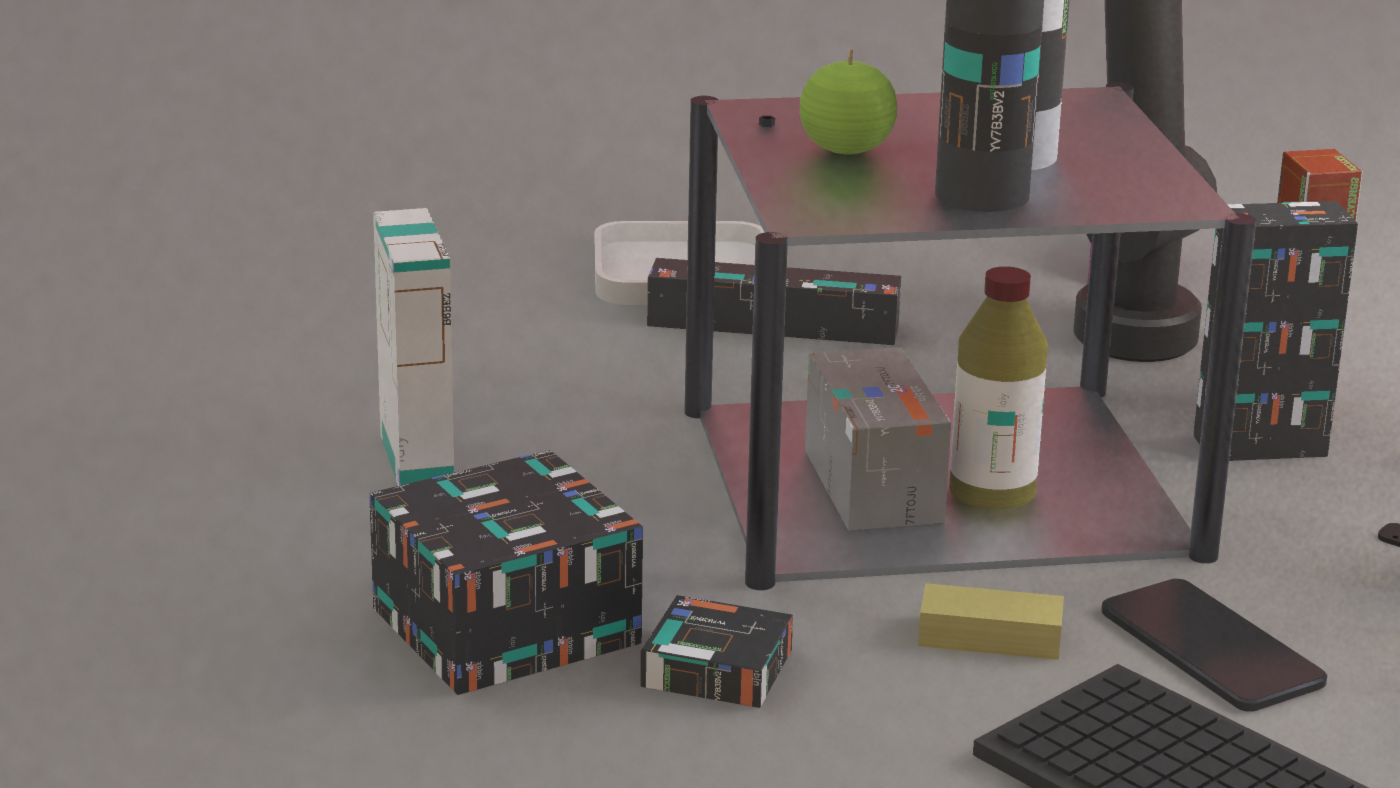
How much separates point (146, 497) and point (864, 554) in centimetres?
48.9

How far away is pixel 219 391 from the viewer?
2.025 meters

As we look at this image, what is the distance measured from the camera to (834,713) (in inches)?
64.39

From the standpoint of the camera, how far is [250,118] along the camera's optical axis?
2567 mm

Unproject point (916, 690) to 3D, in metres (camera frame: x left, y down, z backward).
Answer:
(-0.131, 0.179, -1.661)

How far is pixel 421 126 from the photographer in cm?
255.6

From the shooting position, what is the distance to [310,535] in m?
1.825

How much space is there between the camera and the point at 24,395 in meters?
2.012

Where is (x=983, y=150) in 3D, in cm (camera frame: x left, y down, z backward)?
(-17.6, -15.1, -170.7)

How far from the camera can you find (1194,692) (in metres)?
1.666

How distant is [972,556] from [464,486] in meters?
0.342

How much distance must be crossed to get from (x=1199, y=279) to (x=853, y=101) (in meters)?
0.580

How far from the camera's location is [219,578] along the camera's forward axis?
1.769 m

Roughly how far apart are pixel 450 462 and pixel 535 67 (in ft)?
3.008

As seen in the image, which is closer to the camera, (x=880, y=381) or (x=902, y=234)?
(x=902, y=234)

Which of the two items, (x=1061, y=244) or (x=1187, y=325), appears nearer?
(x=1187, y=325)

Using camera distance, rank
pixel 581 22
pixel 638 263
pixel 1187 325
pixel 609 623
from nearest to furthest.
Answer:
pixel 609 623 < pixel 1187 325 < pixel 638 263 < pixel 581 22
